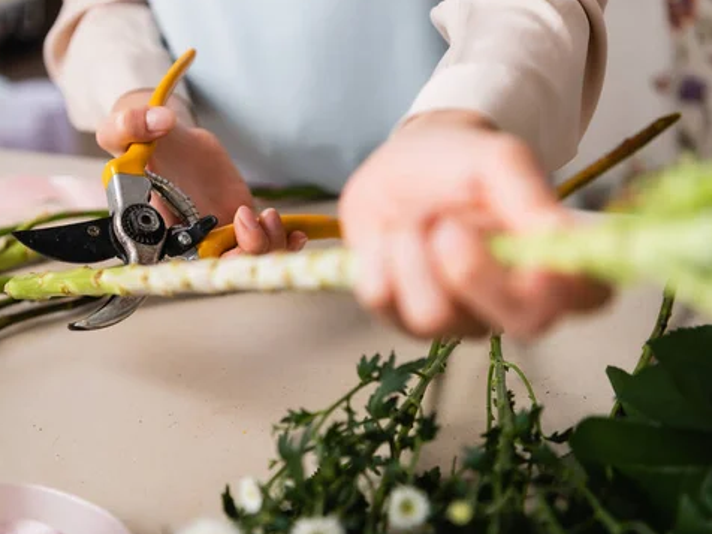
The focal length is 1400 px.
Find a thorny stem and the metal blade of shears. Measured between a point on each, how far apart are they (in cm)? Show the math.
Thorny stem: pixel (8, 323), depth ≈ 81.6 cm
Metal blade of shears: pixel (74, 243), depth ≈ 73.5 cm
Offset in the image plane ≈ 6.8 cm
Depth offset = 81.6 − 73.5 = 8.1 cm
Distance = √(offset in the image plane² + depth offset²) = √(6.8² + 8.1²) = 10.6 cm
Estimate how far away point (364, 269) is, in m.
0.51
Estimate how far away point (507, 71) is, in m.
0.65
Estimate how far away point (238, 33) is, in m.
0.93
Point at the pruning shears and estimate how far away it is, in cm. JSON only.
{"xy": [145, 220], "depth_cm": 74.6}
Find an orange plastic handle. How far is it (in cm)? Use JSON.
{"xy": [289, 225], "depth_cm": 77.5}
